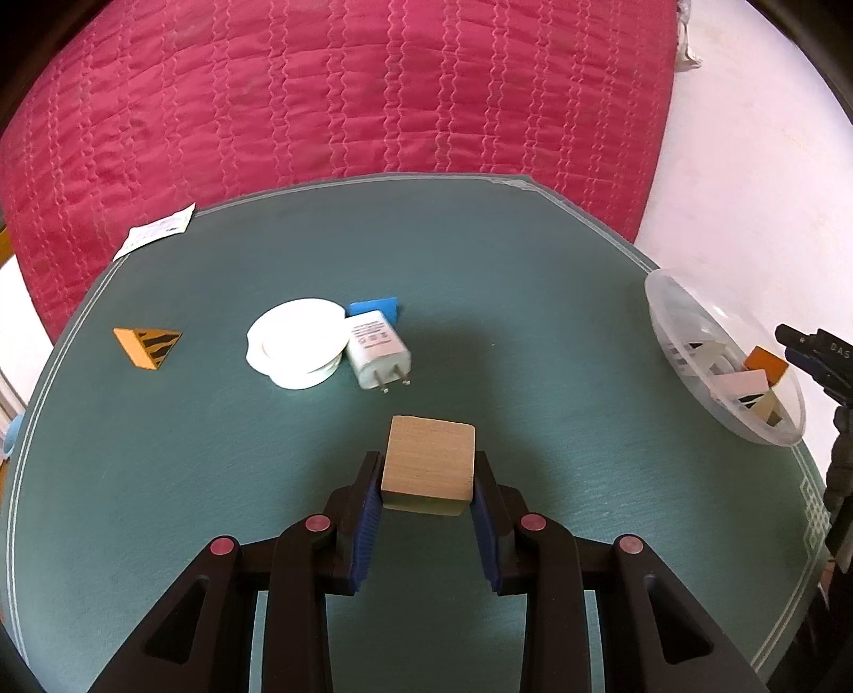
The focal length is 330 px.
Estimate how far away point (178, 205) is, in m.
0.404
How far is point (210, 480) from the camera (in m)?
0.139
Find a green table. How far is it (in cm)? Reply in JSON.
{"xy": [533, 319], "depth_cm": 24.1}
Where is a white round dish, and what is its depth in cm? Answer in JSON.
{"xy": [296, 349], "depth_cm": 17.6}
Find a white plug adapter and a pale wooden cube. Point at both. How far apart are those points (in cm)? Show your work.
White plug adapter: at (378, 349), depth ≈ 17.8 cm
Pale wooden cube: at (431, 453), depth ≈ 10.7 cm
Difference across the image ≈ 4.9 cm
Depth difference = 17.8 - 10.7 = 7.1 cm
Distance = sqrt(difference across the image^2 + depth difference^2) = sqrt(4.9^2 + 7.1^2) = 8.6 cm
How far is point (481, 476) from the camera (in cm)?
10.0
